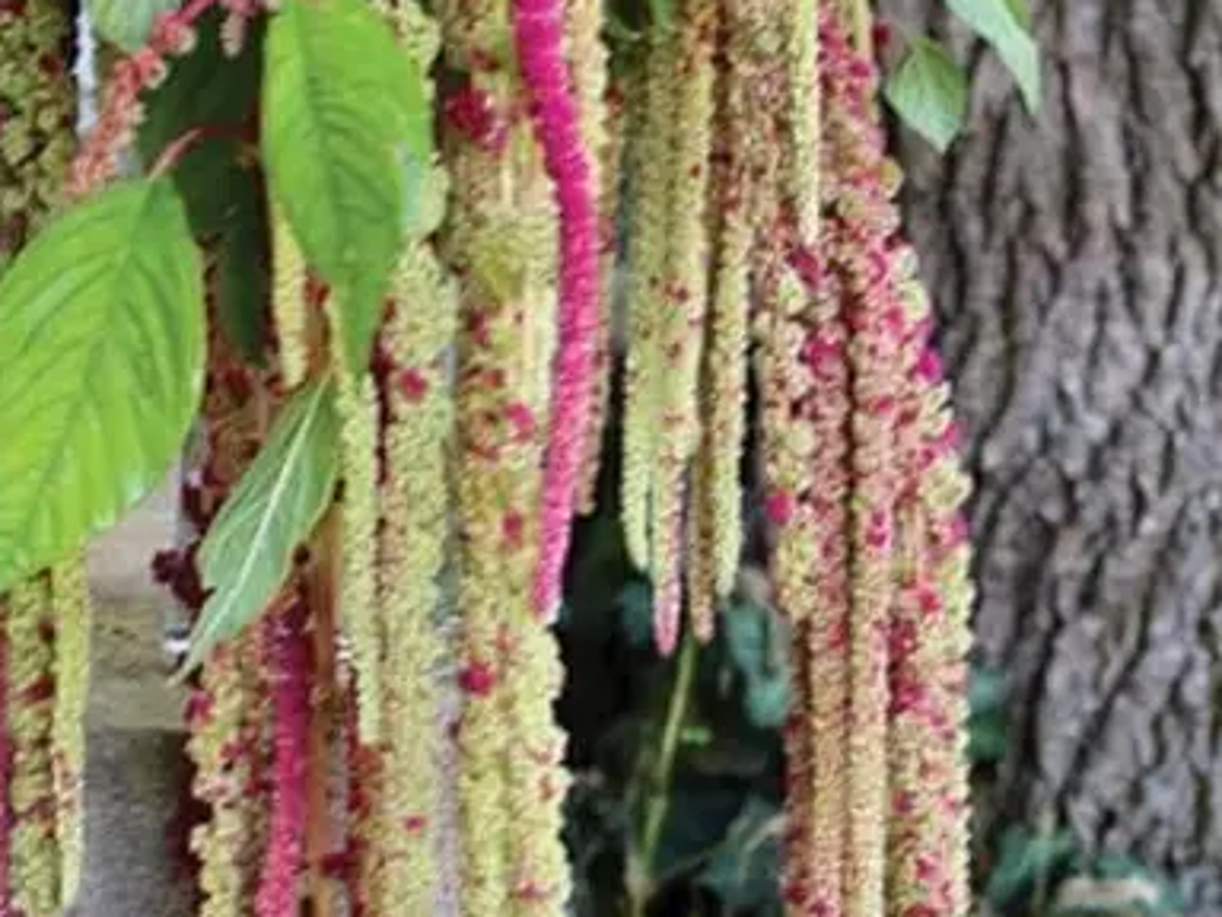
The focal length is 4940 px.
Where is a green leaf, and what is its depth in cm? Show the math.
Position in the image: (87, 374)
Opposite edges: (20, 581), (151, 179)
Size in pixels = sqrt((151 - 20)**2 + (581 - 179)**2) = 423 px
True size ~ 14.4 cm
Distance from the camera = focal length * true size / size in pixels = 4940 * 14.4 / 423 = 168.2 cm
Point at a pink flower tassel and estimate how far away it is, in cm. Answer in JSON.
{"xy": [558, 154], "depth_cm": 169.7}
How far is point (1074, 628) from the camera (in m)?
2.734
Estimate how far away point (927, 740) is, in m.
1.845
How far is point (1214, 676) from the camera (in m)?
2.727
